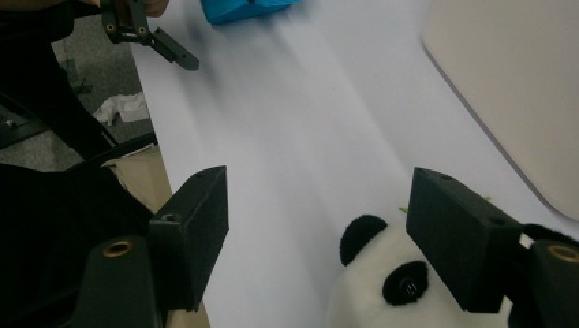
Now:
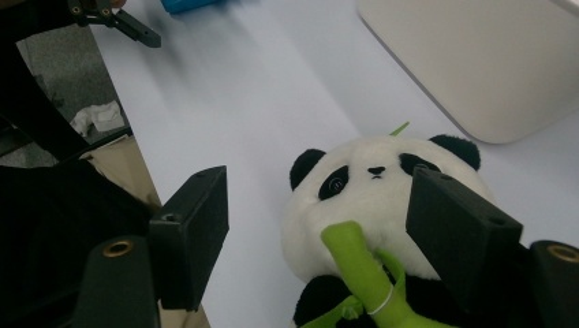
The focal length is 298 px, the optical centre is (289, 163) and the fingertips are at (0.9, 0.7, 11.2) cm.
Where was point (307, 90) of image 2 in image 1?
[357, 129]
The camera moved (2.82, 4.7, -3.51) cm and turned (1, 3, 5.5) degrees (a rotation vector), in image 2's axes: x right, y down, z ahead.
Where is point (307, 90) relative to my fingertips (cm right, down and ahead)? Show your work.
Same point in image 1: (357, 129)
Lens distortion: small
Corrected for the turn = (357, 129) rotated by (-1, -3, -5.5) degrees = (337, 129)
Disparity in y = 129 - 90 = 39 px
Pixels from centre = 129 - 163 = -34 px
Depth = (focal length · move down - pixels from centre · move ahead) / disparity = (298 · 4.7 - (-34) · (-3.51)) / 39 = (1400.6 - 119.34) / 39 = 1281.26 / 39 = 32.9 cm
Right of the camera = (x - centre x) · depth / focal length = (307 - 289) · 32.9 / 298 = 2.0 cm
Down from the camera = (y - centre y) · depth / focal length = (90 - 163) · 32.9 / 298 = -8.1 cm
From the fingertips = (right, down, depth) - fingertips = (2.0, -8.1, 32.9) - (0.9, 0.7, 11.2) = (1.1, -8.8, 21.7) cm
Between the fingers? no
